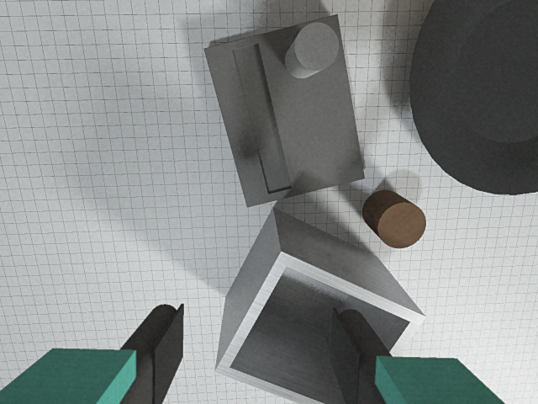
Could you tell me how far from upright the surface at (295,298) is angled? 90°
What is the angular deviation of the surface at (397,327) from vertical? 0°
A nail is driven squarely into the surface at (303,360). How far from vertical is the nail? 90°
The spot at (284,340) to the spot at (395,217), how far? 13 centimeters
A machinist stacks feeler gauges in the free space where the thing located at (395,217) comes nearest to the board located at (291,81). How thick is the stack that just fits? 2 centimeters
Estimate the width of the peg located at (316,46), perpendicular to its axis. 2 centimeters
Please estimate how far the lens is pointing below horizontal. 74°
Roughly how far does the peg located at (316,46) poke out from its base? 6 centimeters
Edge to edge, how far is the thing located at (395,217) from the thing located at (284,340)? 2 centimeters
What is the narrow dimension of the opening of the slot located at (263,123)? 2 centimeters
